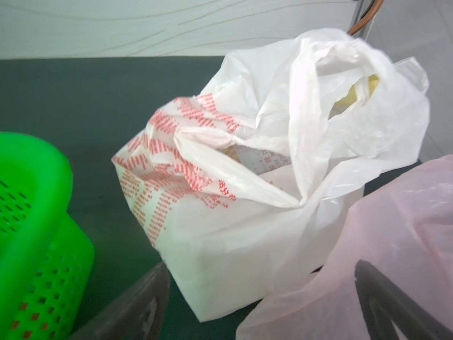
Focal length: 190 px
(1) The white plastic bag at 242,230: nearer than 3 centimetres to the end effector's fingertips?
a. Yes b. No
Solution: b
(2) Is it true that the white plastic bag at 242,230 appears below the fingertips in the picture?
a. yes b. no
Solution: b
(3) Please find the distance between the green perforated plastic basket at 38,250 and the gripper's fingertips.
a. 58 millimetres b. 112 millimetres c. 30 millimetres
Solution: b
